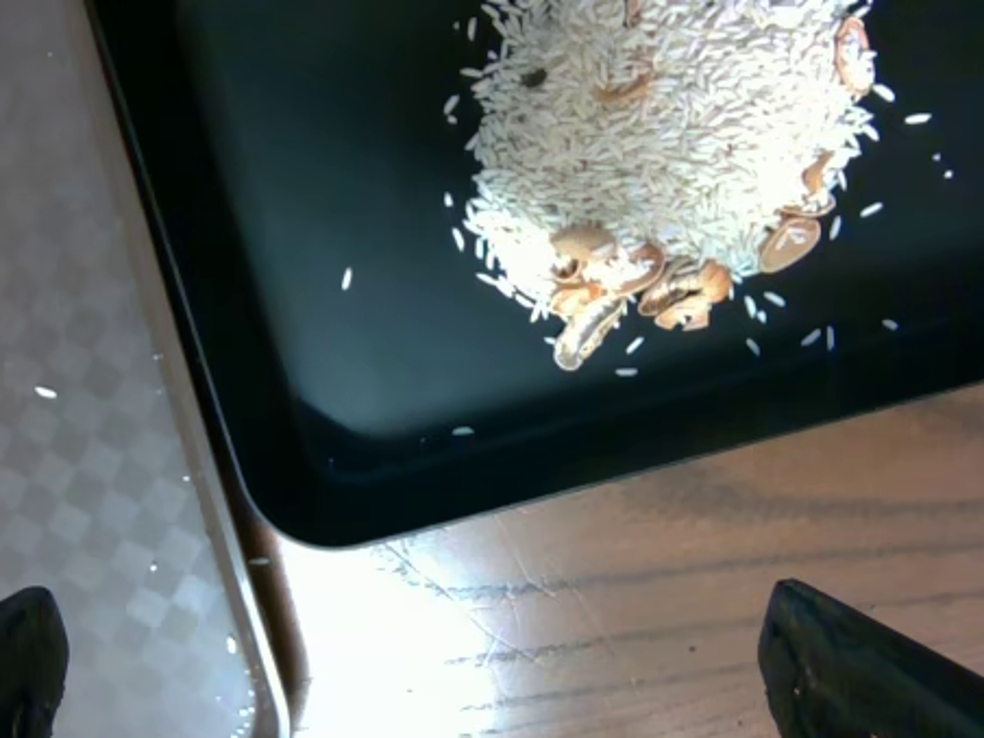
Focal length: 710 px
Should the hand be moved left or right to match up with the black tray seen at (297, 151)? My answer: left.
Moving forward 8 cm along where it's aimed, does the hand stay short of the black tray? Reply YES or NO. YES
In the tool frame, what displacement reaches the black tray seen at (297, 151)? The gripper should go 3.3 cm to the left, 4.7 cm up and 15.9 cm forward.
